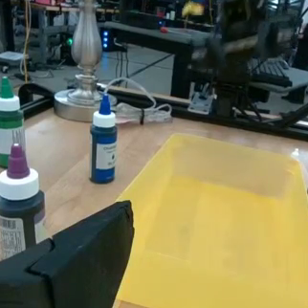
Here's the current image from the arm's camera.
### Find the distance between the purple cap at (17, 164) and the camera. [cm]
24.9 cm

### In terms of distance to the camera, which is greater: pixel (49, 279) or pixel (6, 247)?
Pixel (6, 247)

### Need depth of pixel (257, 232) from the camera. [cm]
36.4 cm

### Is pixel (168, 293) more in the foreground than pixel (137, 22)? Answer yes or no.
Yes

